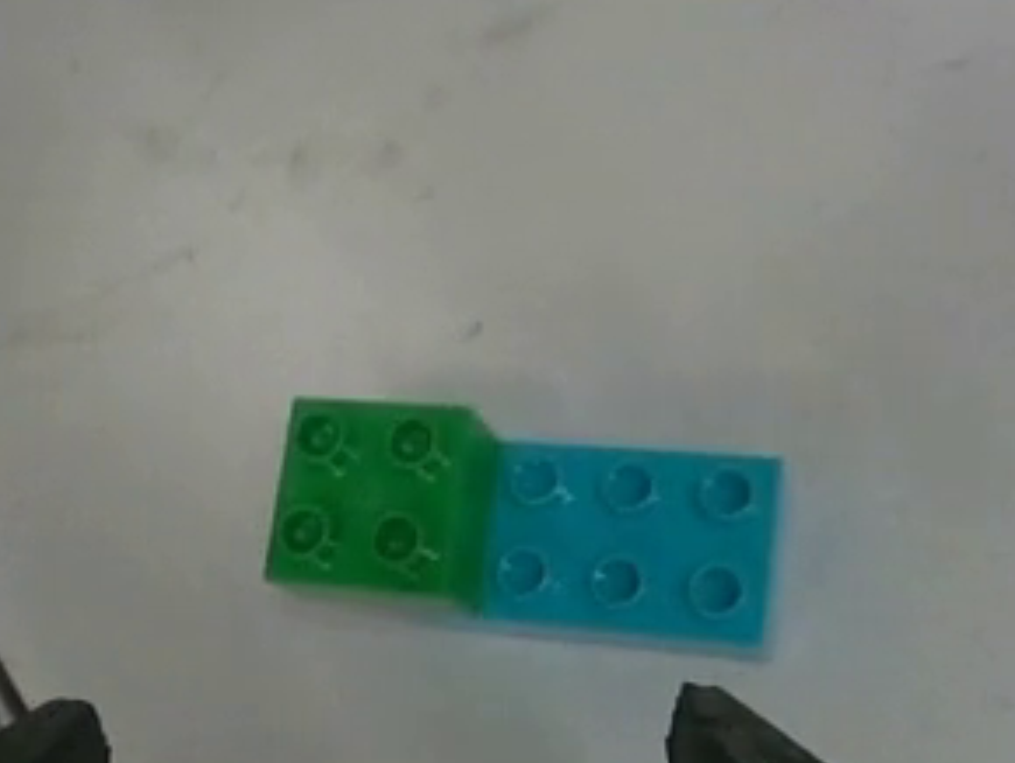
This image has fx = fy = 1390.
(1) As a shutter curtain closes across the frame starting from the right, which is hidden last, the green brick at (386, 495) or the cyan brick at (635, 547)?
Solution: the green brick
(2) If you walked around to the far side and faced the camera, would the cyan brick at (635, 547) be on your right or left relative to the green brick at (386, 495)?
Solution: left
